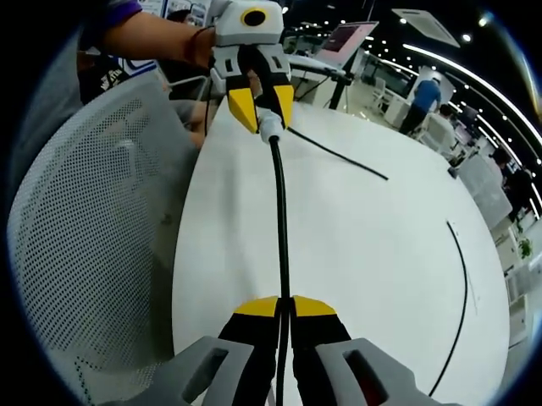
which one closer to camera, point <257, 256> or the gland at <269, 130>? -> Closer: the gland at <269, 130>
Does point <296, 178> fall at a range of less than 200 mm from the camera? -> no
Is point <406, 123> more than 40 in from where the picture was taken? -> yes
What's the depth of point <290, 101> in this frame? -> 15.6 cm or so.
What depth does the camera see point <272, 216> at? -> Looks like 23.1 cm.
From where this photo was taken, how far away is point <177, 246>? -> Roughly 18.0 cm from the viewpoint.
